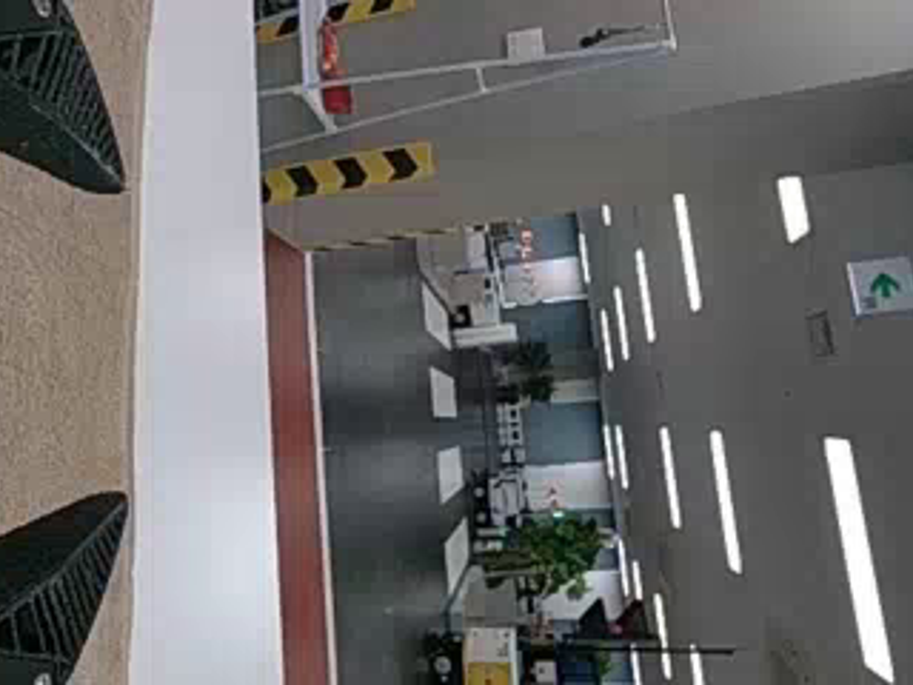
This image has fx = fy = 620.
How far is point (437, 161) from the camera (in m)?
2.21
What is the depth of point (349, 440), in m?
3.76
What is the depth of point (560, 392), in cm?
952.5
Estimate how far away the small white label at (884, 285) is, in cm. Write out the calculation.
Actual span ~ 21.6 cm
Edges: (881, 262), (888, 313)
Span in the image = sqrt((888 - 881)**2 + (313 - 262)**2) = 51 px
Distance = focal length * actual span / span in the image = 620 * 21.6 / 51 = 262.6 cm
